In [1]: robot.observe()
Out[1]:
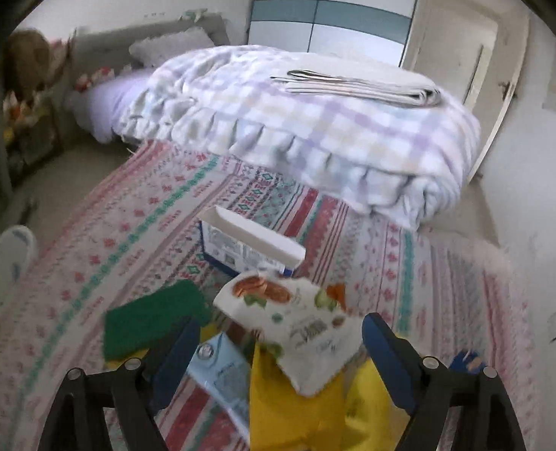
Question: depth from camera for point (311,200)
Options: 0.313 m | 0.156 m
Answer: 0.313 m

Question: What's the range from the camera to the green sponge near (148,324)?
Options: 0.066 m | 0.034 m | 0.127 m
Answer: 0.127 m

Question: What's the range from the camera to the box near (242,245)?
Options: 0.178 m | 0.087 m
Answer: 0.178 m

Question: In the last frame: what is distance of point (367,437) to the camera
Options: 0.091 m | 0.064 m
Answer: 0.091 m

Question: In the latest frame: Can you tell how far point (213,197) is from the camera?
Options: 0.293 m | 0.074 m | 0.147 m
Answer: 0.293 m

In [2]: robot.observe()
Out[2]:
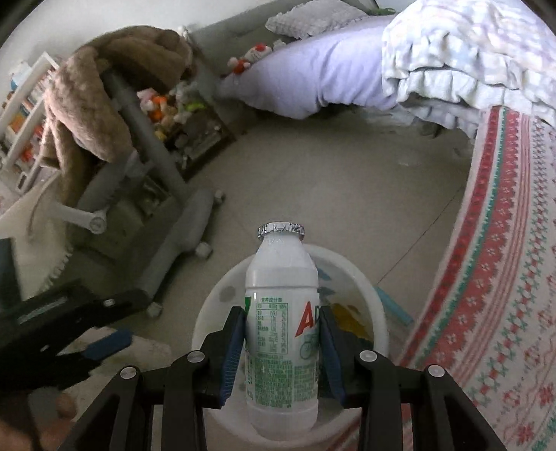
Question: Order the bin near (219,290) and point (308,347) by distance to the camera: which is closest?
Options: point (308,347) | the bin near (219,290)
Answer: point (308,347)

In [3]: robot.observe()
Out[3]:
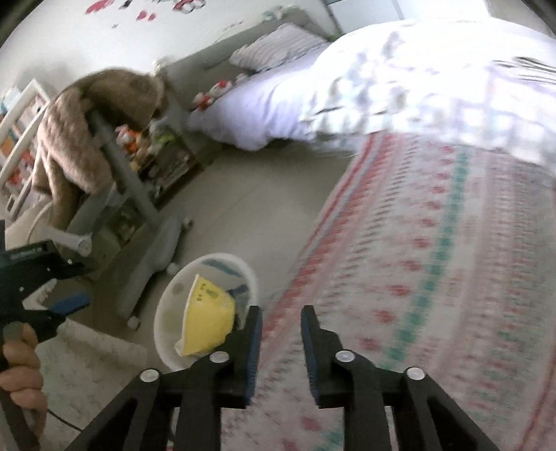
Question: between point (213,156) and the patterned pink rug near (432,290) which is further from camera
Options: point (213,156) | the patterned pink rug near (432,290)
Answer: point (213,156)

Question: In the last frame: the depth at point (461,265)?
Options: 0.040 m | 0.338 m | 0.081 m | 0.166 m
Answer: 0.166 m

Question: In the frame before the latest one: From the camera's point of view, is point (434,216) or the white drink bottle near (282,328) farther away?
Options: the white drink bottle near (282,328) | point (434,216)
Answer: point (434,216)

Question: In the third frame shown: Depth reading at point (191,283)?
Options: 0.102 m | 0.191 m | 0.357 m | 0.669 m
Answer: 0.357 m

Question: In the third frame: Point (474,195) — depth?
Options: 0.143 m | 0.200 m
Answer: 0.200 m

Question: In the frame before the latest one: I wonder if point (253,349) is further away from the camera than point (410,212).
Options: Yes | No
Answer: No

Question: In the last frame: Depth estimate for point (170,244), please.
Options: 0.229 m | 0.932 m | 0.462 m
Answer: 0.932 m

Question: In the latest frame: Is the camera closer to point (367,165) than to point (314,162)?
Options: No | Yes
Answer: Yes

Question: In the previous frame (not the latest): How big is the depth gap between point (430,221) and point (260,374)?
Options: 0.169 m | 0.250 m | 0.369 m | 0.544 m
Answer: 0.369 m

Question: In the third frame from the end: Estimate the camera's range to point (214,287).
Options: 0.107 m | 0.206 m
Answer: 0.206 m

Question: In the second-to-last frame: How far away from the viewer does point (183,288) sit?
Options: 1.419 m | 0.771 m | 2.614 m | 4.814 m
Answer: 0.771 m

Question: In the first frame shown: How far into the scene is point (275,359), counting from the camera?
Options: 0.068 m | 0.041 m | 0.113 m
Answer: 0.113 m

